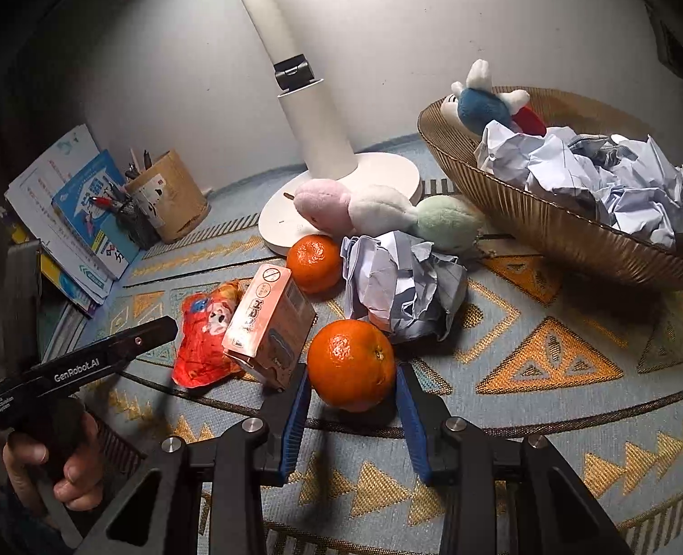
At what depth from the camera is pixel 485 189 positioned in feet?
0.361

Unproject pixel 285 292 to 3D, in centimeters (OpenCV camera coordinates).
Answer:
(-3.0, 0.8, 14.4)

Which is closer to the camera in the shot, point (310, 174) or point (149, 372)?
point (149, 372)

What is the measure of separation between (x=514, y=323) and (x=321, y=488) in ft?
0.430

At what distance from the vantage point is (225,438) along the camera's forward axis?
0.212 feet

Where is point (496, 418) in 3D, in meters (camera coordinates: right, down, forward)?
(0.070, 0.063, 0.100)

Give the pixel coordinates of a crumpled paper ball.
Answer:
(401, 287)

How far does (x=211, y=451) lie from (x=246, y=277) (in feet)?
0.598

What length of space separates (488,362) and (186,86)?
1.466 ft

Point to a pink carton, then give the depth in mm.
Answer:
(270, 323), 132 mm

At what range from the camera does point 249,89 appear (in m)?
0.273

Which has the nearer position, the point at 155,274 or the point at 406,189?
the point at 406,189

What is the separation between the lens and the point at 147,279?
0.327 meters

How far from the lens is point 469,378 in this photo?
11.7cm

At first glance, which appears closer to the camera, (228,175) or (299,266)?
(299,266)

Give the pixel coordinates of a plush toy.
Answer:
(383, 210)

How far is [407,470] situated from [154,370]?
8.67 inches

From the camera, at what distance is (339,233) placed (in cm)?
16.9

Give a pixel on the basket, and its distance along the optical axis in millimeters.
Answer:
(550, 233), 91 millimeters

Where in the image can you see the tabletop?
(550, 432)

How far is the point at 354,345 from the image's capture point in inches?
4.28

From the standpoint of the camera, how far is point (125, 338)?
0.405 feet
